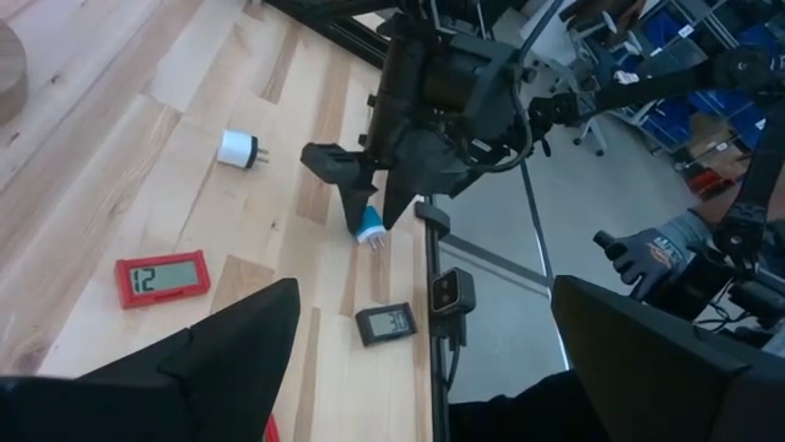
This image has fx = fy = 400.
**Question:** sideways move needed to align with the red clock (cm)? Answer in JSON. Count left as positive.
**Answer:** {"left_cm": 19.9}

**Question:** How far must the jaws travel forward to reach the level of the red clock (cm)? Answer in JSON.
**Answer:** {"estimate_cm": 18.5}

